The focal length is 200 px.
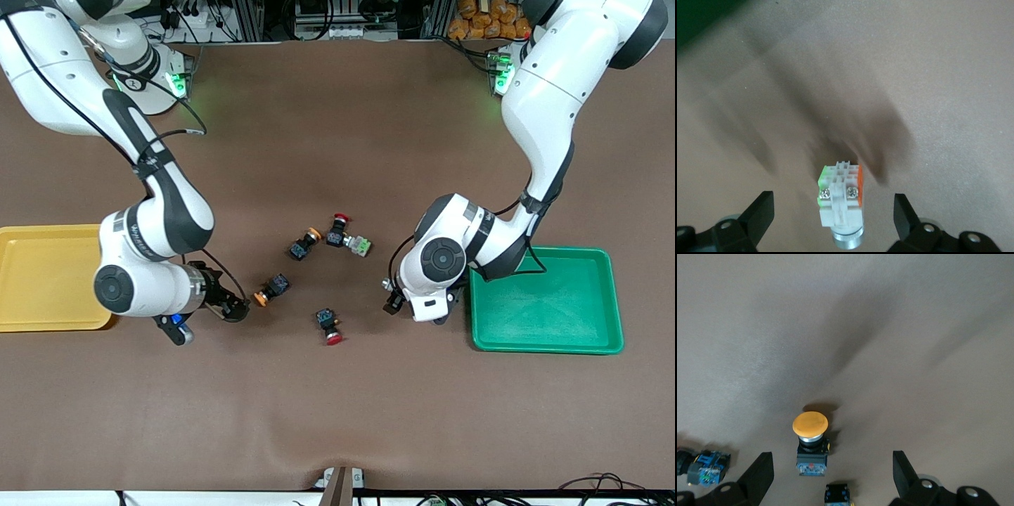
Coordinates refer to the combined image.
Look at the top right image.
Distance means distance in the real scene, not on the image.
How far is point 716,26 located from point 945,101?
0.172m

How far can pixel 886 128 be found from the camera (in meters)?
0.155

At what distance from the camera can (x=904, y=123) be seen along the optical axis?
153 mm

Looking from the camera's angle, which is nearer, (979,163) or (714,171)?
(979,163)

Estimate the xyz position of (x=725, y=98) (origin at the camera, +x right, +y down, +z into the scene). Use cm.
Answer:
(-9.7, -2.4, 16.2)

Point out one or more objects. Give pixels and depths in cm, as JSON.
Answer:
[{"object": "green button", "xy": [841, 202], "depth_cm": 13.7}]

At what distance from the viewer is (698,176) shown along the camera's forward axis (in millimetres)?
188

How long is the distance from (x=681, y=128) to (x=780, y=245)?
143 mm

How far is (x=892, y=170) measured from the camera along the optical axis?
0.166 metres

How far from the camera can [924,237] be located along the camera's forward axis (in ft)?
0.321

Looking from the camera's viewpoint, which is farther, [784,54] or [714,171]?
[714,171]

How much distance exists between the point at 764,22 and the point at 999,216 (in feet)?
0.779

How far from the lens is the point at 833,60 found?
14.4 cm

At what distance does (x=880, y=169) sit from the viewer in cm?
16.7

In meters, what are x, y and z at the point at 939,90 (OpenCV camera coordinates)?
(0.065, -0.027, 0.143)

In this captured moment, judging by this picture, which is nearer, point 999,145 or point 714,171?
point 999,145

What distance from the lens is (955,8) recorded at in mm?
127

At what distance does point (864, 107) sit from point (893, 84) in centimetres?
2.6
